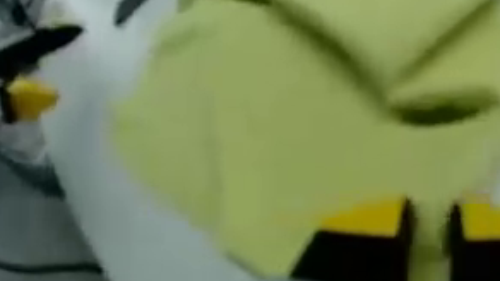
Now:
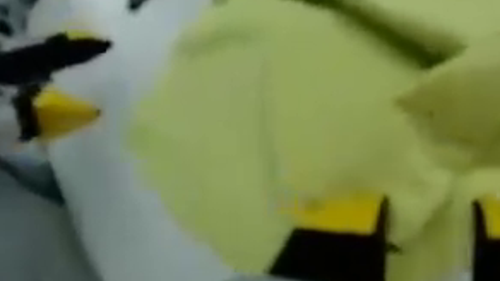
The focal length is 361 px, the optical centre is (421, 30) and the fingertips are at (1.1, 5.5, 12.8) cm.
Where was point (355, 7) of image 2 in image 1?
[278, 3]
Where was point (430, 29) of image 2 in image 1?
[332, 19]
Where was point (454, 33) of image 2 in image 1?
[351, 22]
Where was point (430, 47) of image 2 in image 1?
[333, 34]
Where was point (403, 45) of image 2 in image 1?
[316, 35]
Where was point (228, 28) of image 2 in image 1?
[189, 29]
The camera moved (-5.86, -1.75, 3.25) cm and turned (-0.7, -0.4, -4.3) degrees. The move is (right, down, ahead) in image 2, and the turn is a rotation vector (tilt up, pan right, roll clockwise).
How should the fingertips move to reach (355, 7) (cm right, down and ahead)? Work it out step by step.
In image 1: (278, 3)
Lens distortion: too large to triangulate
Depth by eye ≈ 20.4 cm
Right of the camera = (x - centre x) · depth / focal length = (355 - 421) · 20.4 / 361 = -3.7 cm
Down from the camera = (y - centre y) · depth / focal length = (7 - 30) · 20.4 / 361 = -1.3 cm
From the fingertips = (right, down, depth) - fingertips = (-3.7, -1.3, 20.4) - (1.1, 5.5, 12.8) = (-4.8, -6.8, 7.6) cm
If I closed now, would that point be between the fingertips? no
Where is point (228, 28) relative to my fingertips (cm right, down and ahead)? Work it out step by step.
In image 1: (189, 29)
Lens distortion: too large to triangulate
Depth by eye ≈ 23.7 cm
Right of the camera ≈ -14.1 cm
Down from the camera ≈ -0.2 cm
From the fingertips = (right, down, depth) - fingertips = (-14.1, -0.2, 23.7) - (1.1, 5.5, 12.8) = (-15.2, -5.7, 10.9) cm
If I closed now, would that point be between the fingertips? no
